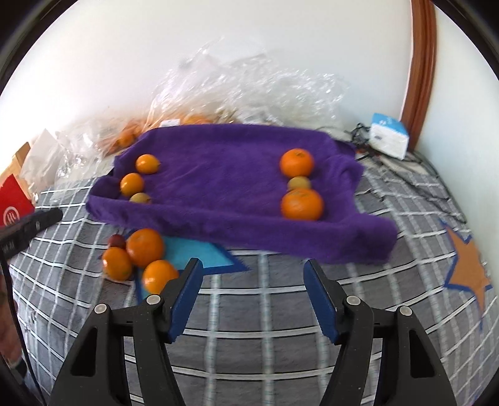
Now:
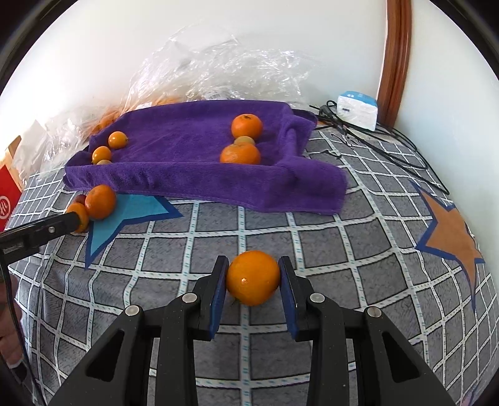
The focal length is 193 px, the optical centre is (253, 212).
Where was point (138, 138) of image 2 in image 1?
[169, 161]
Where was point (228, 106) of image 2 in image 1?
[267, 131]
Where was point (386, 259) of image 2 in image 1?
[423, 300]
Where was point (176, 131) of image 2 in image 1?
[215, 159]
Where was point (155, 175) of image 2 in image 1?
[215, 226]
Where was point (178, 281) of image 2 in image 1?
[262, 339]
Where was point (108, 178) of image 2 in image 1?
[150, 219]
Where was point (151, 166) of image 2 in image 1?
[210, 217]
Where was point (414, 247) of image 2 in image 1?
[442, 285]
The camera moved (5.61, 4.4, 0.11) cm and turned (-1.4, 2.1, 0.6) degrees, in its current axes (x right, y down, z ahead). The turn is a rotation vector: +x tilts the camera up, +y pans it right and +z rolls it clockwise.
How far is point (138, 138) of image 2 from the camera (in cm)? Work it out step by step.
In image 1: (169, 161)
Lens distortion: too large to triangulate
Depth ≈ 27.6 cm
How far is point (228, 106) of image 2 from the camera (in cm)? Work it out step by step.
In image 1: (267, 131)
Lens distortion: too large to triangulate
Depth ≈ 29.5 cm
